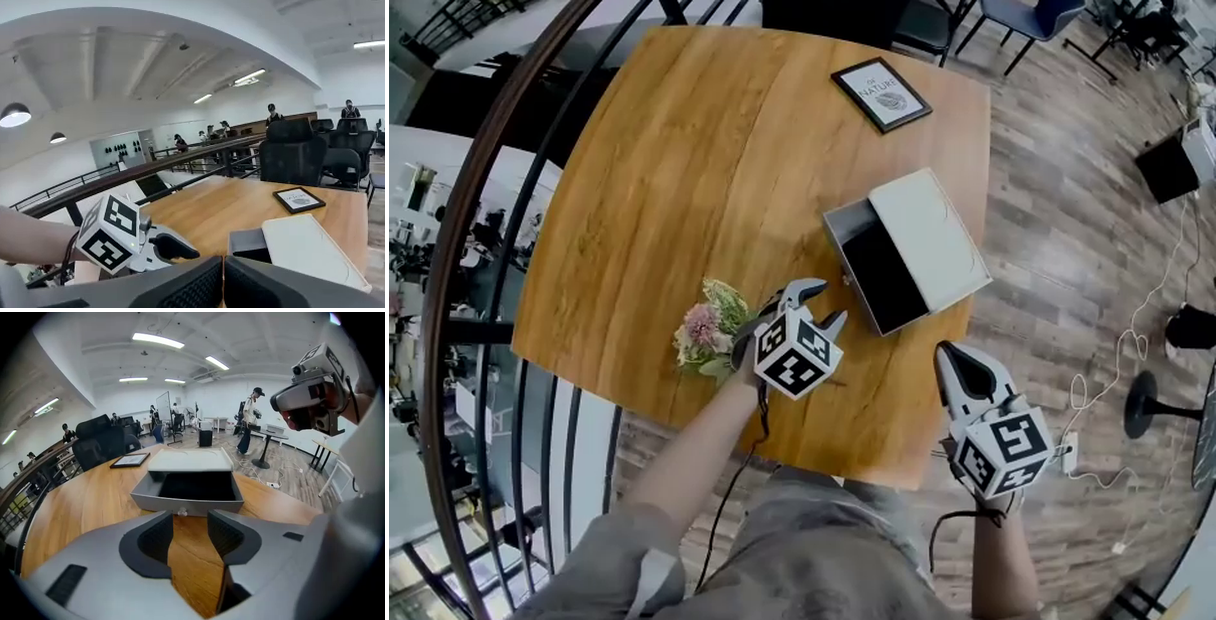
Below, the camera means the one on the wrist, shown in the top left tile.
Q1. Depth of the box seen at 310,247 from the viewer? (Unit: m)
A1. 0.204 m

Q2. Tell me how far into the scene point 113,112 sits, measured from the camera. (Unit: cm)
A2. 572.4 cm

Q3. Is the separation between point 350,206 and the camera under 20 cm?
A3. no

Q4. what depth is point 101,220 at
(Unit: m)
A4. 0.165 m

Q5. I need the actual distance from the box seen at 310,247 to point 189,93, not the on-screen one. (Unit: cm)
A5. 631.5 cm

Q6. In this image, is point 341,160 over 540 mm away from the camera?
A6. yes

